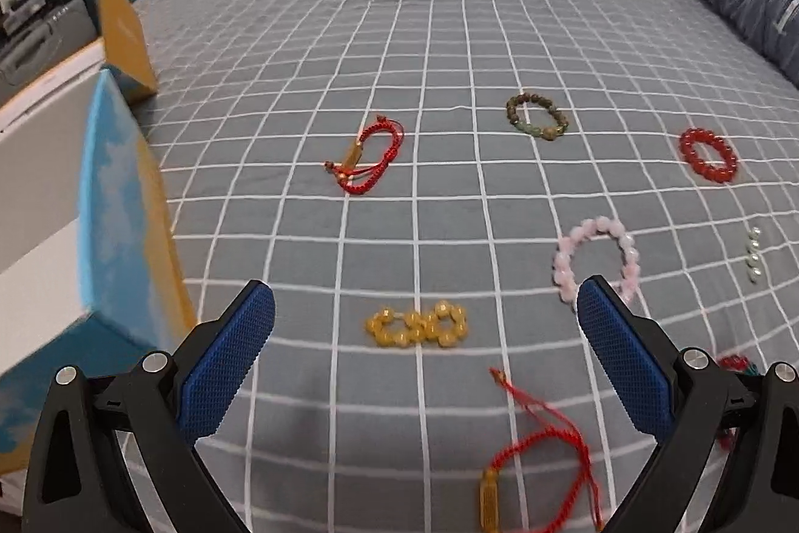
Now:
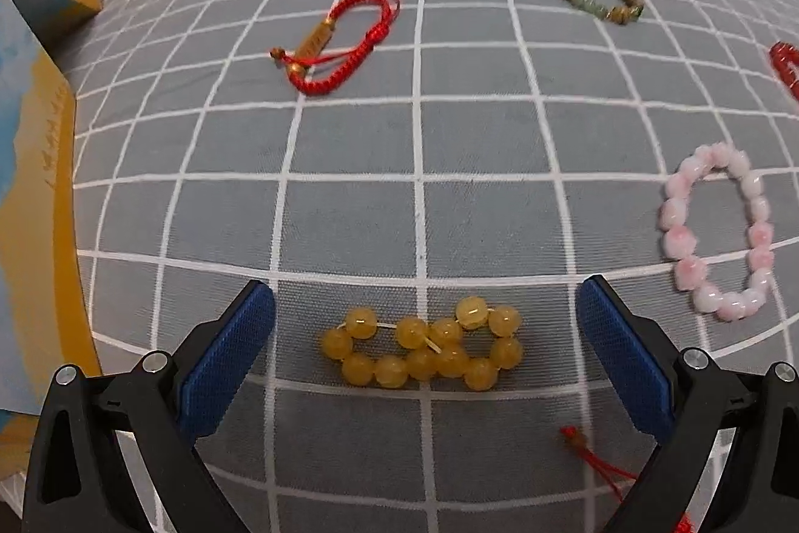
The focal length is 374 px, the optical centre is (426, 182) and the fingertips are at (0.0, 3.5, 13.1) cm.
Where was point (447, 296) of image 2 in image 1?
[430, 301]
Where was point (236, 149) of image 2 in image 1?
[308, 223]
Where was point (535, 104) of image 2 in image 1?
[482, 201]
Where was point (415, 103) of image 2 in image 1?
[414, 201]
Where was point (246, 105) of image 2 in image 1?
[311, 197]
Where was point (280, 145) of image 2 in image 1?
[337, 222]
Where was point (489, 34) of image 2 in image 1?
[459, 155]
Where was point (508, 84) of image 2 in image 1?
[467, 189]
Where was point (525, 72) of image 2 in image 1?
[478, 181]
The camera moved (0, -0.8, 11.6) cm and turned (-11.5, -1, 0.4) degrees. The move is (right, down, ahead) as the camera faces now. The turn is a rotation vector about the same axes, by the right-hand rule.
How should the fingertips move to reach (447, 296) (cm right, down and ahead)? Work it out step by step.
Same point in image 1: (430, 301)
Lens distortion: small
With the camera's turn undone = (430, 301) rotated by (11.5, 1, -0.4) degrees = (437, 222)
Shift in y = 222 - 296 = -74 px
Pixels from centre = 222 - 182 = 40 px
Depth = (focal length * move down - pixels from centre * move ahead) / shift = (374 * (-0.8) - 40 * 11.6) / (-74) = (-299.2 - 464) / (-74) = -763.2 / (-74) = 10.3 cm
Right of the camera = (x - centre x) * depth / focal length = (447 - 426) * 10.3 / 374 = 0.6 cm
Down from the camera = (y - centre y) * depth / focal length = (296 - 182) * 10.3 / 374 = 3.1 cm
From the fingertips = (right, down, depth) - fingertips = (0.6, 3.1, 10.3) - (0.0, 3.5, 13.1) = (0.6, -0.4, -2.8) cm
Is that point where the fingertips would close? maybe
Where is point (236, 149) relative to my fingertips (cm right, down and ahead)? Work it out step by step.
Same point in image 1: (308, 223)
Lens distortion: too large to triangulate
Depth by eye: about 14.0 cm
Right of the camera: about -7.9 cm
Down from the camera: about -1.4 cm
From the fingertips = (right, down, depth) - fingertips = (-7.9, -1.4, 14.0) - (0.0, 3.5, 13.1) = (-7.9, -4.9, 0.9) cm
Is that point where the fingertips would close? no
